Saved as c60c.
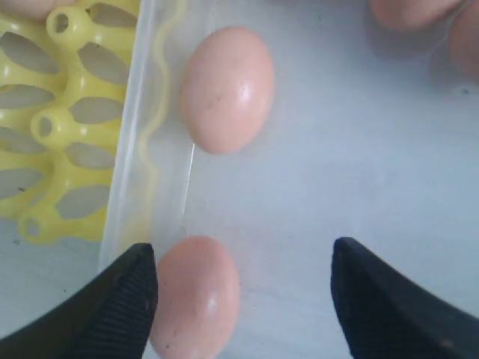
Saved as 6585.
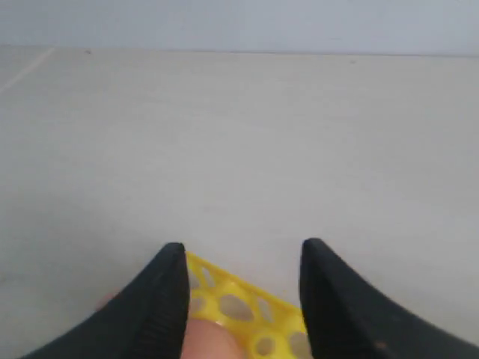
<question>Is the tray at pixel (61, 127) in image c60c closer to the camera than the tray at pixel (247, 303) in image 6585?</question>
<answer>Yep.</answer>
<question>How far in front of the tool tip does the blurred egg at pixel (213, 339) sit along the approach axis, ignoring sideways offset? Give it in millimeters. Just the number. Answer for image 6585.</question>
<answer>34</answer>
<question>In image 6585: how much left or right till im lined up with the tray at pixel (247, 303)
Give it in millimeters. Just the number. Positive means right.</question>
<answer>+5</answer>
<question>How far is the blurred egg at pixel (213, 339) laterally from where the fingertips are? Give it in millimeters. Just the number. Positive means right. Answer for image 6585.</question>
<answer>-13</answer>
